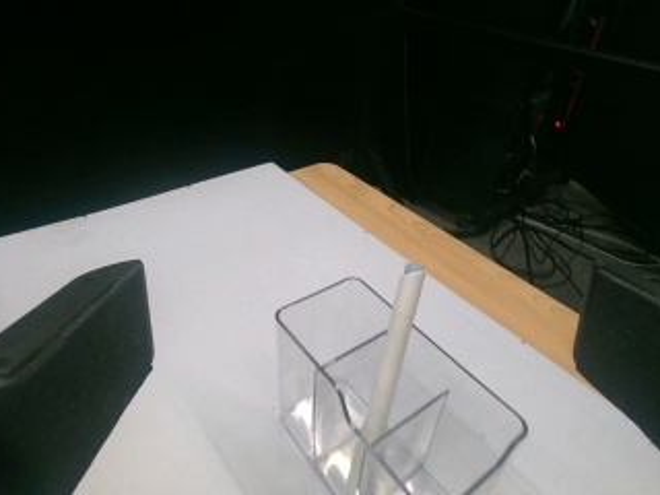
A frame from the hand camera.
> So how far away from us is the pen at (x=390, y=349) in this picture?
A) 12.3 centimeters
B) 44.7 centimeters
C) 23.4 centimeters
D) 6.4 centimeters
C
> camera to point (x=522, y=184) distance pls
A) 191.1 centimeters
B) 118.6 centimeters
C) 45.7 centimeters
D) 73.7 centimeters
A
> What is the distance between the pen at (x=390, y=349) and point (x=582, y=460), measured point to point?
A) 9.2 centimeters
B) 68.4 centimeters
C) 18.0 centimeters
D) 35.1 centimeters
C
> Tell me how far into the scene point (x=582, y=460) sits, measured from the camera.
A) 56.9 centimeters
B) 30.6 centimeters
C) 105.8 centimeters
B
> Which is more close to camera, point (x=339, y=256) or point (x=450, y=128)?
A) point (x=339, y=256)
B) point (x=450, y=128)
A
> Point (x=401, y=467) — depth?
A) 12.7 centimeters
B) 6.2 centimeters
C) 26.1 centimeters
C
> How far from the camera would you say point (x=246, y=182) is?
A) 58.8 centimeters
B) 114.7 centimeters
C) 436.4 centimeters
D) 223.7 centimeters
A
> How much distance separates the camera from point (x=359, y=73)?
A) 135.2 centimeters
B) 194.6 centimeters
C) 280.2 centimeters
A
